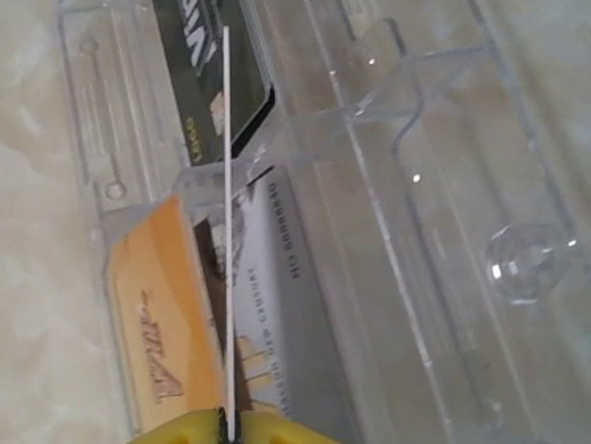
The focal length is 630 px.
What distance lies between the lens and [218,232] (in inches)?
6.93

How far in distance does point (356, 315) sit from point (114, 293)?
8.4 cm

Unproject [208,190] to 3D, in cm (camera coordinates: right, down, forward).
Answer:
(-2.5, -0.9, 17.6)

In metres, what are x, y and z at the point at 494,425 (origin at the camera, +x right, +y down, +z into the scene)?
(0.067, 0.069, 0.222)

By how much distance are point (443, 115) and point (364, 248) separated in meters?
0.07

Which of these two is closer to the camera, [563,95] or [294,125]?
[294,125]

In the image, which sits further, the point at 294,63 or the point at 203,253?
the point at 294,63

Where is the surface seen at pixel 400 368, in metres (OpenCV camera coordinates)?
(0.035, 0.050, 0.222)

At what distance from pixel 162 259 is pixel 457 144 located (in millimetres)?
138

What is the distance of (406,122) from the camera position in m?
0.26

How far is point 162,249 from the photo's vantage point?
0.576 ft

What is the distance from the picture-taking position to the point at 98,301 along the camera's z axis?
0.21 meters

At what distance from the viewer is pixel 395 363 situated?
222 millimetres

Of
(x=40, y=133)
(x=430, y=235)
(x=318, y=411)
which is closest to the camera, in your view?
(x=318, y=411)

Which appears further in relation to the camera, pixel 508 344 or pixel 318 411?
pixel 508 344

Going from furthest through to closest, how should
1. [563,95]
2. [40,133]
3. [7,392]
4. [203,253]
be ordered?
[563,95] → [40,133] → [7,392] → [203,253]

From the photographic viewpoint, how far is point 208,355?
0.524 ft

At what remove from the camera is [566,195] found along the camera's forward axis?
0.858ft

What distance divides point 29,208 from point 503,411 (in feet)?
0.59

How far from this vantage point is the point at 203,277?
0.542 feet

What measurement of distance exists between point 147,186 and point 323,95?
80 millimetres

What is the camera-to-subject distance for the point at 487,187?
0.835ft
